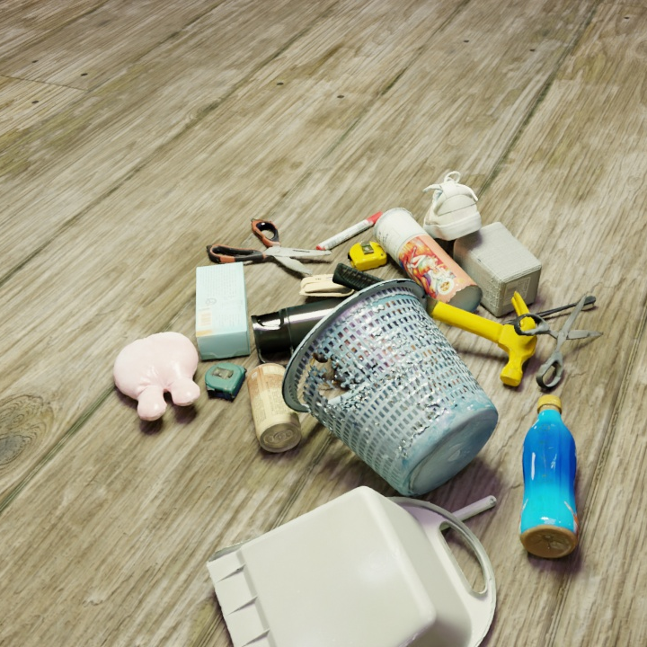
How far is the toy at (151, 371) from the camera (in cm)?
115.2
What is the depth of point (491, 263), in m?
1.22
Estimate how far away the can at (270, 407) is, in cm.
109.1
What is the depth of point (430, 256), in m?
1.25
